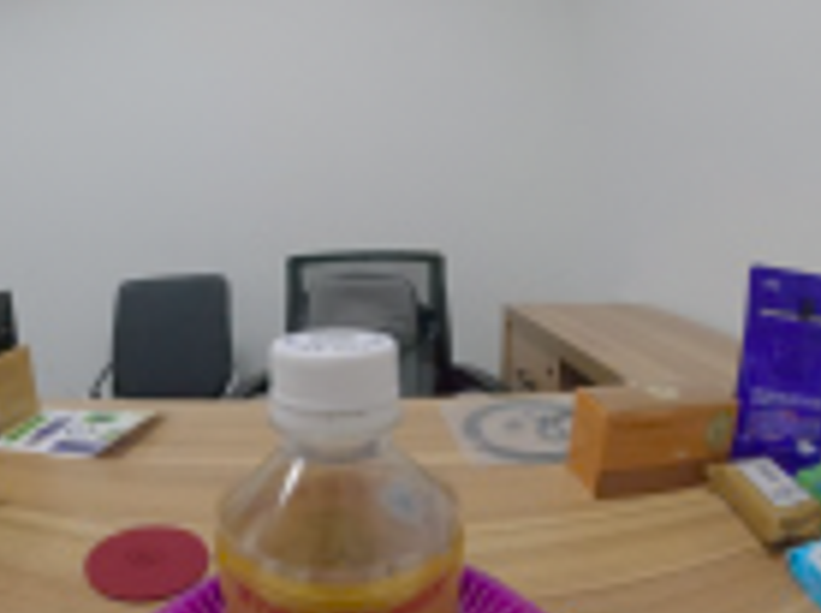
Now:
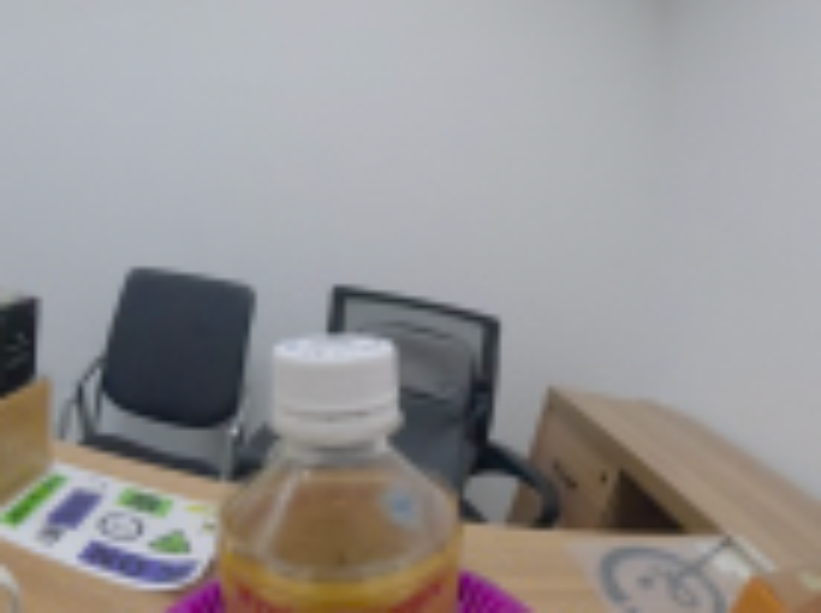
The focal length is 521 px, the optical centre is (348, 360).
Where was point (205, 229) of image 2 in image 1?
[177, 236]
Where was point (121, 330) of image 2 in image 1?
[121, 337]
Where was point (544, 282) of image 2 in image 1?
[492, 214]
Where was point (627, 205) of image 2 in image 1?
[558, 125]
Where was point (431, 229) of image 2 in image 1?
[375, 190]
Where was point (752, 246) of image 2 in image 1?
[673, 131]
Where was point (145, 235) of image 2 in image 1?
[128, 253]
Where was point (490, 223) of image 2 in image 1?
[428, 172]
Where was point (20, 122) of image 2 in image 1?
[0, 183]
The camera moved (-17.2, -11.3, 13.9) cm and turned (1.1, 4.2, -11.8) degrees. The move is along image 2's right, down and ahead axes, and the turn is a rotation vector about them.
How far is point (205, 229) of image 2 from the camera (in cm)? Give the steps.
In image 1: (177, 236)
Lens distortion: too large to triangulate
Depth ≈ 147.6 cm
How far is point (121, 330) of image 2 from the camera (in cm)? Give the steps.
In image 1: (121, 337)
Lens distortion: too large to triangulate
Depth ≈ 132.0 cm
